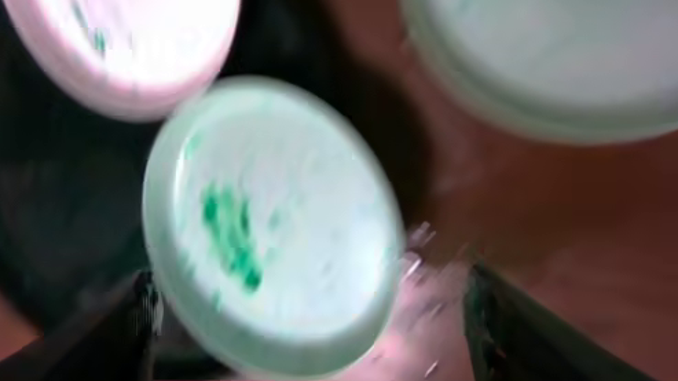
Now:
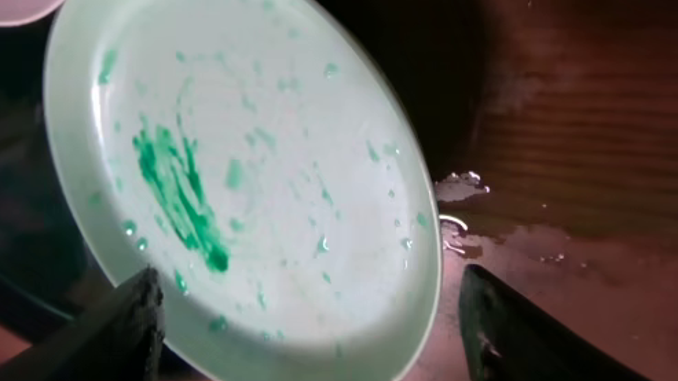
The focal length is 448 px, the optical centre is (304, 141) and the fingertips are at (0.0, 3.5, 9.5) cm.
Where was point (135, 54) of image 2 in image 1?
[218, 142]
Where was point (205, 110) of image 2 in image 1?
[260, 179]
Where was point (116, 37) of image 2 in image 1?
[206, 134]
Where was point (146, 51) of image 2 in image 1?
[226, 143]
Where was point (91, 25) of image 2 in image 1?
[192, 127]
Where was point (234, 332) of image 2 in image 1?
[258, 338]
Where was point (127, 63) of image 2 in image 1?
[210, 147]
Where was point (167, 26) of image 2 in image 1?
[244, 130]
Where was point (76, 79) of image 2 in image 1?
[171, 152]
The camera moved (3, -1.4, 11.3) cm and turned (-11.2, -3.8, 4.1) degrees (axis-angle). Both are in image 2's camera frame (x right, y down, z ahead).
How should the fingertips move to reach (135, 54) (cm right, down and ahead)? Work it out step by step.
Match in image 1: (218, 142)
Lens distortion: small
Corrected for the turn = (218, 142) rotated by (11.2, 3.8, -4.1) degrees = (244, 59)
Shift in x = 244 - 135 = 109 px
Pixels from centre = 244 - 304 = -60 px
Depth = (focal length * move right - pixels from centre * move ahead) / shift = (448 * 3 - (-60) * 11.3) / 109 = (1344 - (-678)) / 109 = 2022 / 109 = 18.6 cm
Right of the camera = (x - centre x) * depth / focal length = (135 - 304) * 18.6 / 448 = -7.0 cm
Down from the camera = (y - centre y) * depth / focal length = (54 - 141) * 18.6 / 448 = -3.6 cm
Offset = (right, down, depth) - fingertips = (-7.0, -3.6, 18.6) - (0.0, 3.5, 9.5) = (-7.0, -7.1, 9.1) cm
Is that point where the fingertips would close? no
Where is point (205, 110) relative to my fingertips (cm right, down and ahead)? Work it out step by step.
Match in image 1: (260, 179)
Lens distortion: small
Corrected for the turn = (260, 179) rotated by (11.2, 3.8, -4.1) degrees = (290, 93)
Shift in x = 290 - 205 = 85 px
Pixels from centre = 290 - 304 = -14 px
Depth = (focal length * move right - pixels from centre * move ahead) / shift = (448 * 3 - (-14) * 11.3) / 85 = (1344 - (-158.2)) / 85 = 1502.2 / 85 = 17.7 cm
Right of the camera = (x - centre x) * depth / focal length = (205 - 304) * 17.7 / 448 = -3.9 cm
Down from the camera = (y - centre y) * depth / focal length = (110 - 141) * 17.7 / 448 = -1.2 cm
Offset = (right, down, depth) - fingertips = (-3.9, -1.2, 17.7) - (0.0, 3.5, 9.5) = (-3.9, -4.7, 8.2) cm
Is that point where the fingertips would close? no
